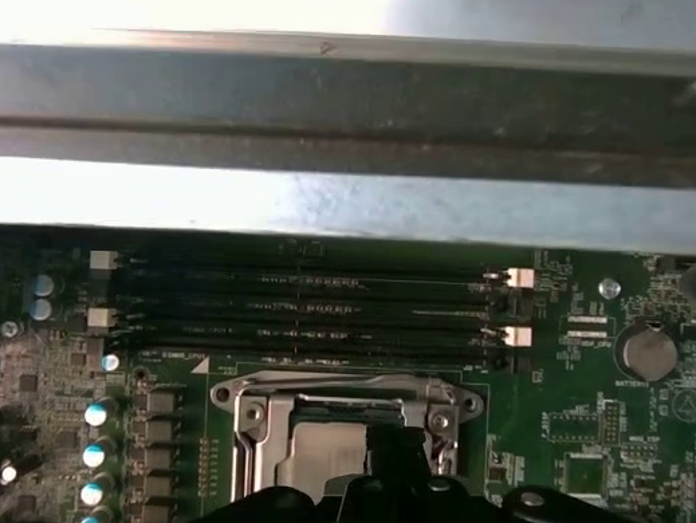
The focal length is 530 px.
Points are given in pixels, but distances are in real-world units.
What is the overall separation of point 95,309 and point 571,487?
0.632ft

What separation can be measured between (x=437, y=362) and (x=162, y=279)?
0.109 metres

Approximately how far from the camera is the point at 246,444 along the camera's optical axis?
0.653 feet

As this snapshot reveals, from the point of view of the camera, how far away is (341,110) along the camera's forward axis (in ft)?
0.177

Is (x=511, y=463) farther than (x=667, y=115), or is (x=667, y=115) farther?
(x=511, y=463)

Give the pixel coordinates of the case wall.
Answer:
(364, 12)

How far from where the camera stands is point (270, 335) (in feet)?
0.667

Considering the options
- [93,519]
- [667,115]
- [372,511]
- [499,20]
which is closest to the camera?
[667,115]

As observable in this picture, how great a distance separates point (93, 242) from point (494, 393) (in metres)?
0.163

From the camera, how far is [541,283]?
0.666 feet

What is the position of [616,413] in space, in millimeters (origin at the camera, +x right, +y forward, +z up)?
(103, 203, -59)

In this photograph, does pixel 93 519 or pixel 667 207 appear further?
pixel 93 519

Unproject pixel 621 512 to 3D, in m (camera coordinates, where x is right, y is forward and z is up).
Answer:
(0.105, 0.203, -0.097)

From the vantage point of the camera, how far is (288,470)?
197 mm

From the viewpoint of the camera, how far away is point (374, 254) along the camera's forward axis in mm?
202

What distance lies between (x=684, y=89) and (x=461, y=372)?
161 mm

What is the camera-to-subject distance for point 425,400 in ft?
0.656

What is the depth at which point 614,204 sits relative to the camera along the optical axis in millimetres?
54
